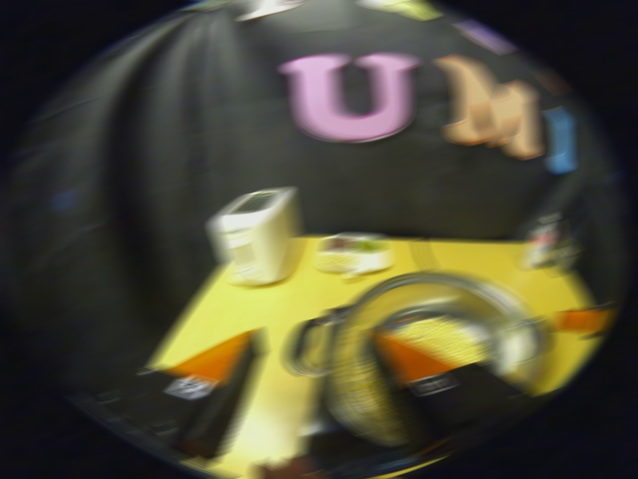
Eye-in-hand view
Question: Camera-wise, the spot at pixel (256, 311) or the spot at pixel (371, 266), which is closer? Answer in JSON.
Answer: {"value": "spot at pixel (256, 311)"}

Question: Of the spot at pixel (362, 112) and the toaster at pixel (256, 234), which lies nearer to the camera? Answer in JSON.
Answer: {"value": "toaster at pixel (256, 234)"}

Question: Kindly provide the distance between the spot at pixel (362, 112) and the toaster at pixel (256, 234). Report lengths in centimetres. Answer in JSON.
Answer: {"value_cm": 39.9}

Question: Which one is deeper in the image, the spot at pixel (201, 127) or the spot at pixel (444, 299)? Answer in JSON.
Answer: {"value": "spot at pixel (201, 127)"}

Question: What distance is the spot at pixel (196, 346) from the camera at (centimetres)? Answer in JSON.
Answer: {"value_cm": 26.4}

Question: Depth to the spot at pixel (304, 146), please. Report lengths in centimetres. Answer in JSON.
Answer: {"value_cm": 48.4}

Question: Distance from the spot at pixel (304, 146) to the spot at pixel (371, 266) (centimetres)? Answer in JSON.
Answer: {"value_cm": 36.7}

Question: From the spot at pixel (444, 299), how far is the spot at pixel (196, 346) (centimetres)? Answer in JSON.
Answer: {"value_cm": 38.8}

